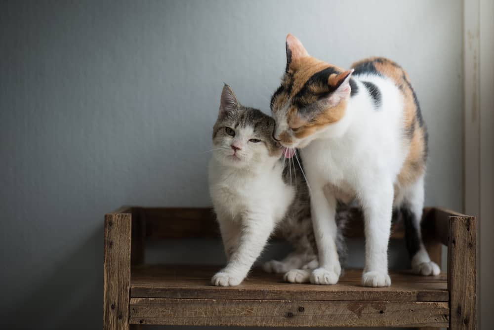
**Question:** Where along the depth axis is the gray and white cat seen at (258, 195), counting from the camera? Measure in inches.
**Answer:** Approx. 33.6 in.

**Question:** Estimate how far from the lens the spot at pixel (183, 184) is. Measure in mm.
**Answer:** Approx. 1018 mm.

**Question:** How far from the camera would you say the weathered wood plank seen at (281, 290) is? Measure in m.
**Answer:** Approx. 0.791 m.

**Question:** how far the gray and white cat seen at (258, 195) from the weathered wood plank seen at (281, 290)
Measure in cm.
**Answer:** Approx. 12.6 cm.

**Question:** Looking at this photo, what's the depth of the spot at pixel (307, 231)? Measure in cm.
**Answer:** Approx. 91.8 cm.

